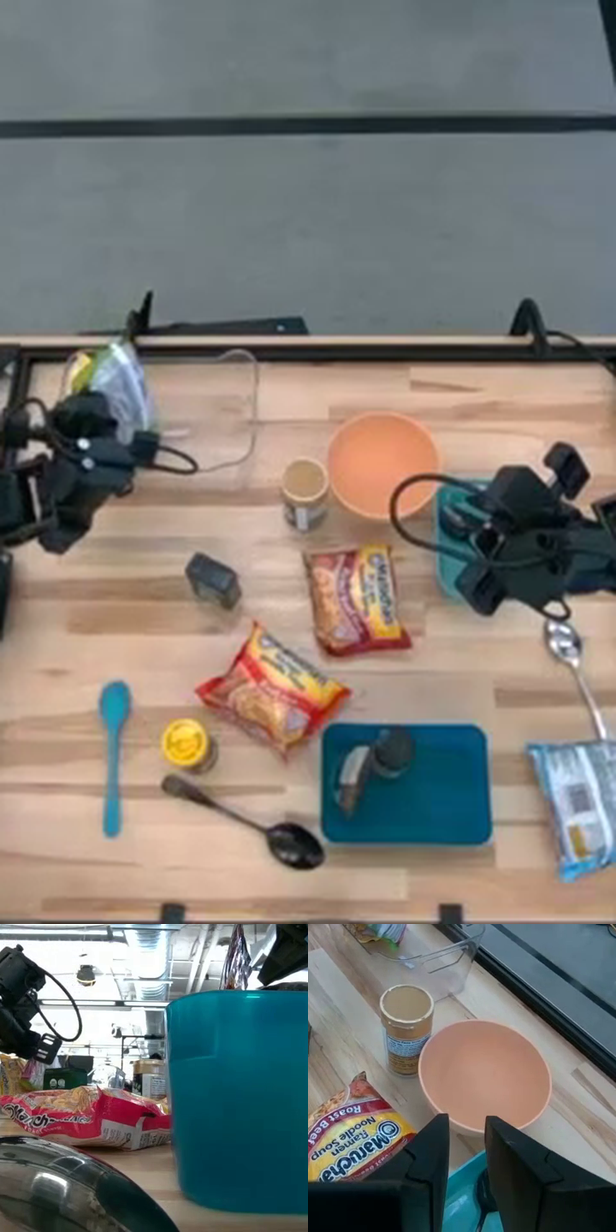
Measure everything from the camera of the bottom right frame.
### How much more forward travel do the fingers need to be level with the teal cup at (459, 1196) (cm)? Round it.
~14 centimetres

